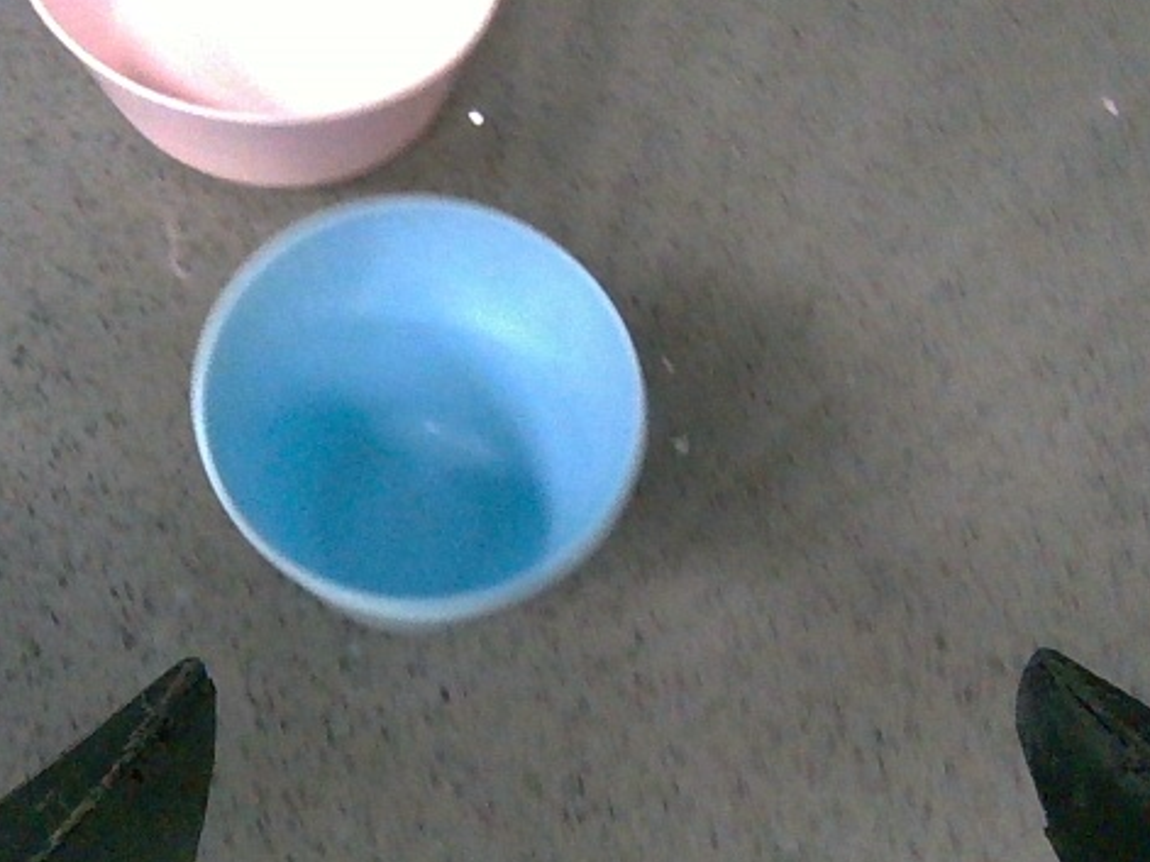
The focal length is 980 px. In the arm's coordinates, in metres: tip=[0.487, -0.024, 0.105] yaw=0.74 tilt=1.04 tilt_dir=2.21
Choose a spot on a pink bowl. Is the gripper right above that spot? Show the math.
Pink bowl: at (279, 23)
Going straight down, the gripper lands at: (464, 848)
Gap right in the picture ~ -0.067 m
Gap up in the picture ~ 0.218 m
Picture right, in the arm's axes = (cos(yaw), sin(yaw)) = (cos(0.74), sin(0.74)) = (0.738, 0.674)
Picture up, in the arm's axes = (-sin(yaw), cos(yaw)) = (-0.674, 0.738)
Move = gap right * picture right + gap up * picture up = -0.067 * (0.738, 0.674) + 0.218 * (-0.674, 0.738) = (-0.196, 0.116) m
New position = tip + move = (0.487, -0.024) + (-0.196, 0.116) = (0.291, 0.092) m
Distance to move = sqrt((-0.196)**2 + 0.116**2) = 0.228 m
Lined up (within 0.02 m)? 0.228 >= 0.02, so no
